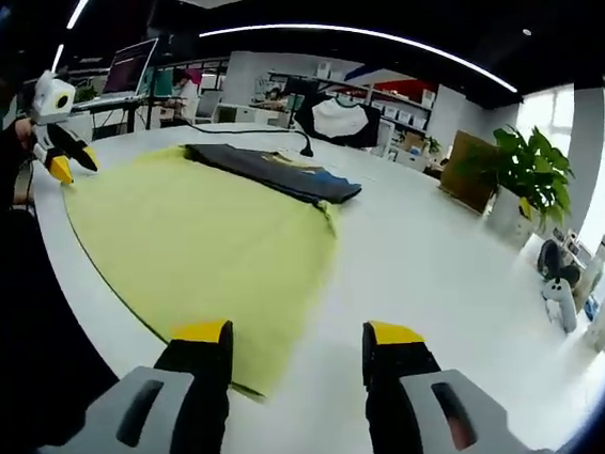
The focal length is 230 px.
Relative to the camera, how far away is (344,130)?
1096 millimetres

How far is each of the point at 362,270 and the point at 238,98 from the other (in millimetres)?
6679

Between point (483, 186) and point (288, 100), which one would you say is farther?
point (288, 100)

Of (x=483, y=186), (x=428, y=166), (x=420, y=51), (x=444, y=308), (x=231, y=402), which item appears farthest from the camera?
(x=420, y=51)

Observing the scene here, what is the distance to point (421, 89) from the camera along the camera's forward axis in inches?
153.53

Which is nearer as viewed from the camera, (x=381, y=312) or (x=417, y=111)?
(x=381, y=312)

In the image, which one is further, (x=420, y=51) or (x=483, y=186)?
(x=420, y=51)

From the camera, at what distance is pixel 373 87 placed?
14.186 ft

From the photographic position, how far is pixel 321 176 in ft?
1.38

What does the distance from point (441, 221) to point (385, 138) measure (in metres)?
1.98

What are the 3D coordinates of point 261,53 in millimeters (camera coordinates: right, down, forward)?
(-1116, -4789, 4802)

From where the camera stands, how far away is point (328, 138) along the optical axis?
1.04m

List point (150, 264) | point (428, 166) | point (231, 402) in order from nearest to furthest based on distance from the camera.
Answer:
point (231, 402) < point (150, 264) < point (428, 166)

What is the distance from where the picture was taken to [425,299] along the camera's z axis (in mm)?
181

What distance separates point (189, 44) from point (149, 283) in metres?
2.43

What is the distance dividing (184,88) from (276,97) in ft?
9.11

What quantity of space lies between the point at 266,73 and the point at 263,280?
6.47m

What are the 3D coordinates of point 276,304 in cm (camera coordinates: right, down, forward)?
(-1.7, 5.3, 14.5)

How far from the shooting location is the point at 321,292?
16.7 centimetres

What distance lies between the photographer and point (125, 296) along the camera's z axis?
0.364ft

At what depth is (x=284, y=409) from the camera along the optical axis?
0.278ft

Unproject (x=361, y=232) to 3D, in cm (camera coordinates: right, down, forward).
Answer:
(7.3, 0.7, 27.2)

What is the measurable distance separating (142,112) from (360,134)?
192.2cm
